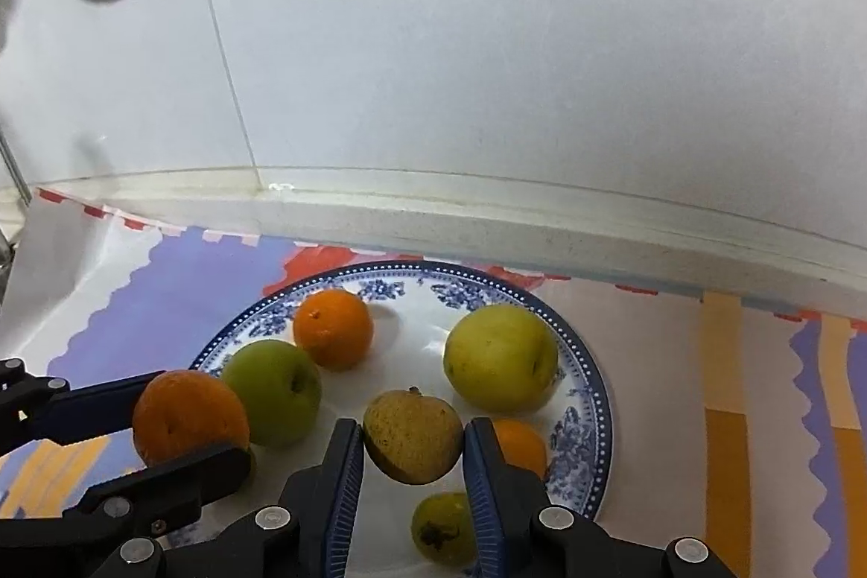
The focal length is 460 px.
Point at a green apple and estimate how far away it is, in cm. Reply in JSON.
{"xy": [271, 375], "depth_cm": 18.5}
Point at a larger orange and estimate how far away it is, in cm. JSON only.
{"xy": [184, 412], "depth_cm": 12.5}
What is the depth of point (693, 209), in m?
0.21
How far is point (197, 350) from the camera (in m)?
0.26
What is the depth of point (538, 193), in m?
0.25
